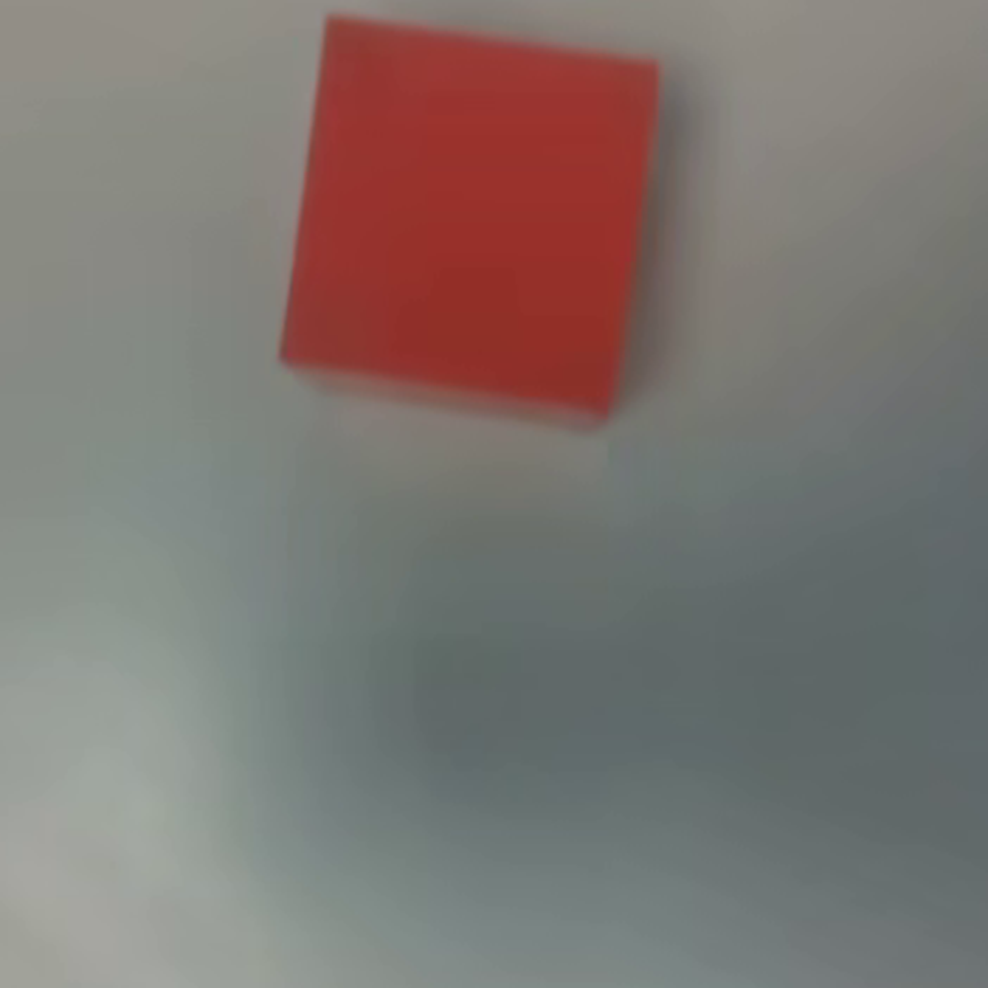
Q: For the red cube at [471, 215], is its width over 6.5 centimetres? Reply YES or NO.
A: NO
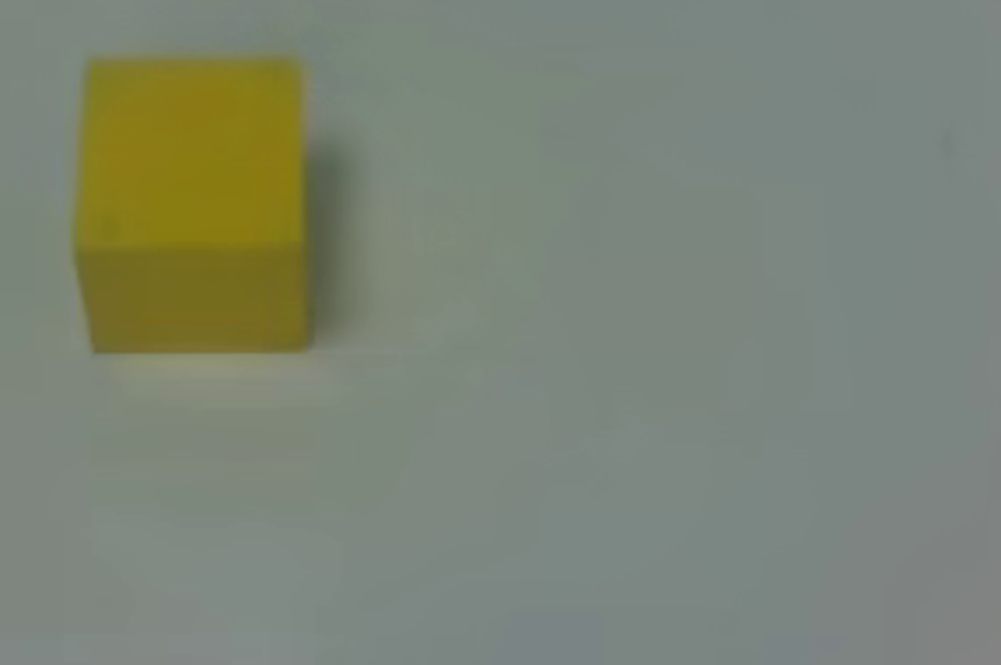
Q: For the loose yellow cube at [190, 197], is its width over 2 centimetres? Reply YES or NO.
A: YES
